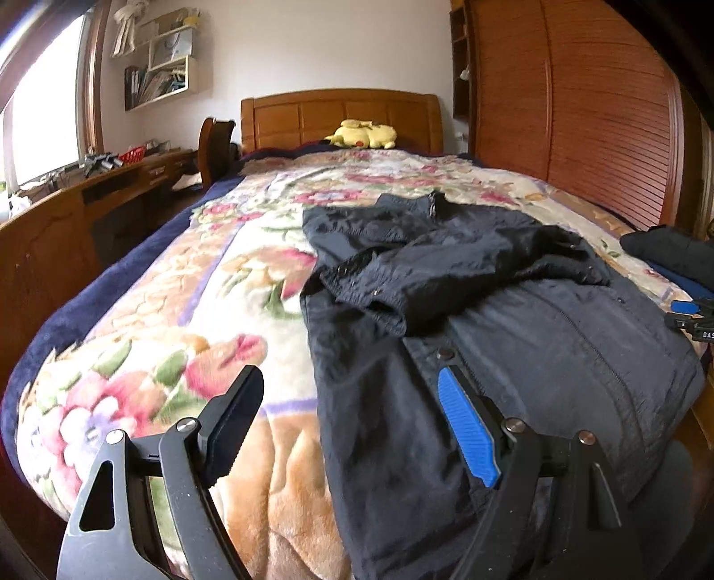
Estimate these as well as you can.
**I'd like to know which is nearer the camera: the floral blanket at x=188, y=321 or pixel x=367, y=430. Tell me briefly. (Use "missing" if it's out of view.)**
Looks like pixel x=367, y=430.

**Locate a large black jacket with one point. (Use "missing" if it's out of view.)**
x=513, y=339

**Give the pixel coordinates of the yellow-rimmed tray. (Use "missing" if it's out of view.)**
missing

